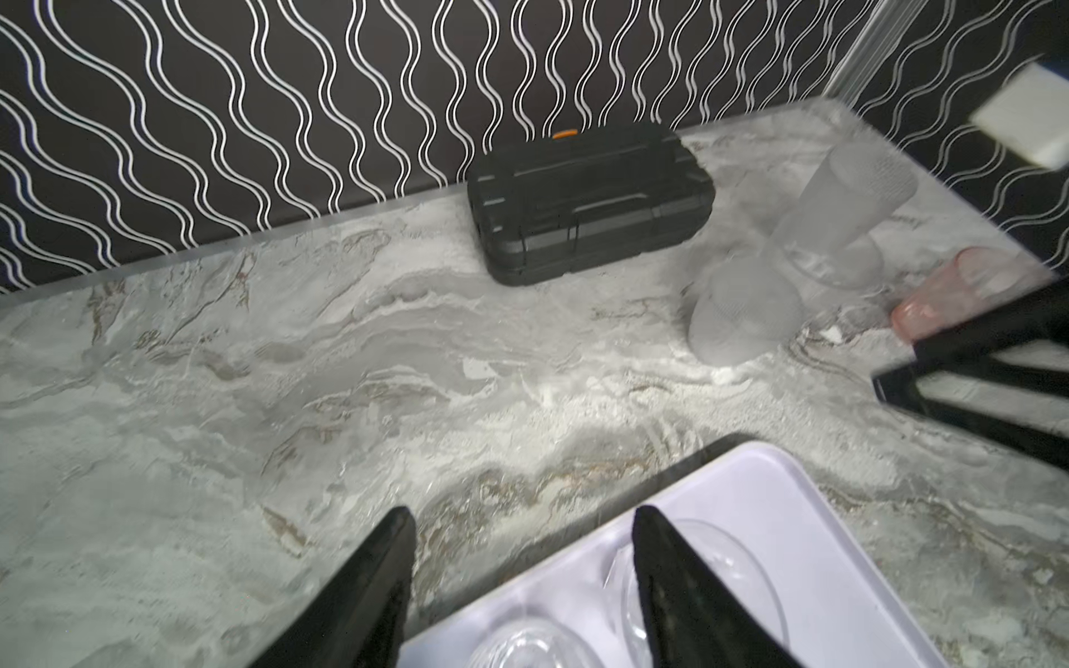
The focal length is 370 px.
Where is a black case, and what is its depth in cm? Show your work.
Location: (580, 200)
Edge pixels: (477, 226), (698, 165)
Size in the image = sqrt((698 - 477)**2 + (226 - 165)**2) = 229 px
Real size ~ 24.0 cm
Depth = focal length * real size / size in the image = 370 * 24.0 / 229 = 38.8 cm
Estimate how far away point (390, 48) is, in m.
0.368
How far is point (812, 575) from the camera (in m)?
0.273
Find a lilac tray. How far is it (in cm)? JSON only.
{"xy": [751, 492], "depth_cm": 29.9}
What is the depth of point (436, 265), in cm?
41.0
